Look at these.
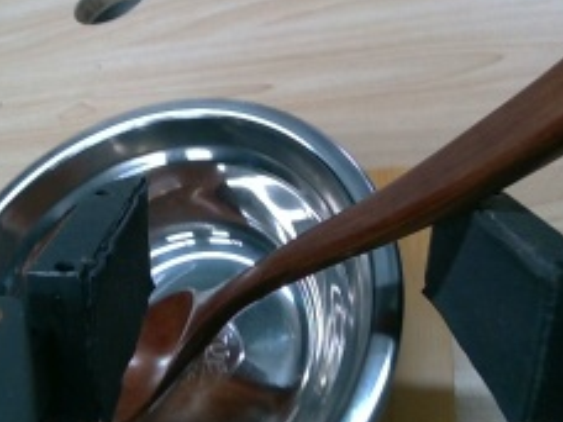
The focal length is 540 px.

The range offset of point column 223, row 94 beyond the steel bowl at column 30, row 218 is 3 inches.
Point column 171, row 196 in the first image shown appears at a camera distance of 7 inches.
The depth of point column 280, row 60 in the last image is 10 inches.
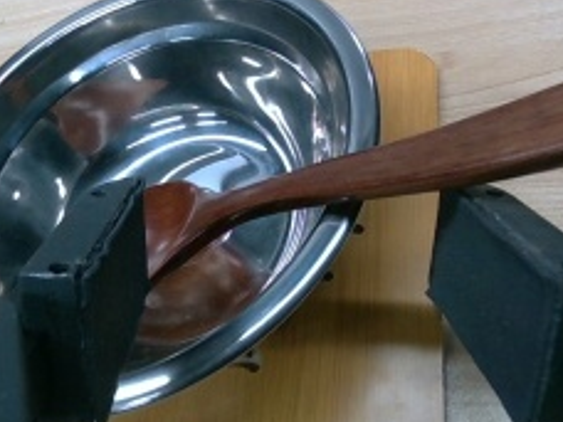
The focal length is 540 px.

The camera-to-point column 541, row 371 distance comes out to 3 inches.
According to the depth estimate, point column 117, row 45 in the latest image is 7 inches from the camera.
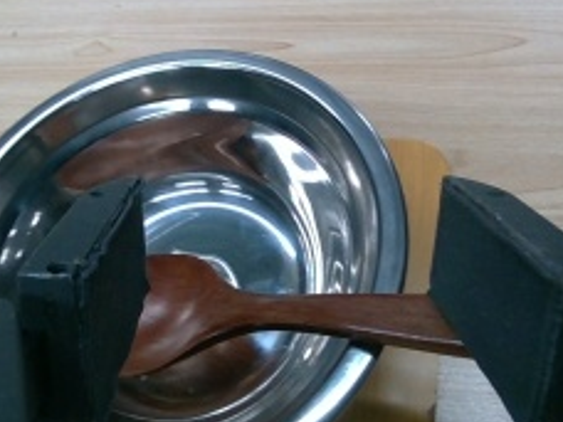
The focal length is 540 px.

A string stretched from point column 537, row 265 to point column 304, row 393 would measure 3 inches.
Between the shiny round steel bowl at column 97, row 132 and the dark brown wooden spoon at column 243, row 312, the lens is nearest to the dark brown wooden spoon.
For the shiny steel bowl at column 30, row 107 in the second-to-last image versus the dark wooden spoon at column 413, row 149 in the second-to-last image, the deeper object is the shiny steel bowl.
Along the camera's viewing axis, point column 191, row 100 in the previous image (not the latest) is 7 inches out.
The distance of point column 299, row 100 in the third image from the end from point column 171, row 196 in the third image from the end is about 3 inches.
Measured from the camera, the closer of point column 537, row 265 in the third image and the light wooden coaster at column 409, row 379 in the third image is point column 537, row 265 in the third image.
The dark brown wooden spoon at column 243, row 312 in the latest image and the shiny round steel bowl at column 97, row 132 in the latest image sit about 4 inches from each other.
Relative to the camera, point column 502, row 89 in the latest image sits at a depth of 8 inches.
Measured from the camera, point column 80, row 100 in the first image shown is 11 inches away.
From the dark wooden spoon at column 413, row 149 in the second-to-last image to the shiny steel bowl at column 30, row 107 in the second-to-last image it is 6 inches.
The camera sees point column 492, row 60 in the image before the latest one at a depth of 7 inches.
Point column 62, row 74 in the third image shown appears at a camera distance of 10 inches.
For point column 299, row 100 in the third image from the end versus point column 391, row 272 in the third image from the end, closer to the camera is point column 391, row 272 in the third image from the end.
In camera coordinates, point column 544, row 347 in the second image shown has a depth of 3 inches.
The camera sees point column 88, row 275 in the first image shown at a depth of 3 inches.
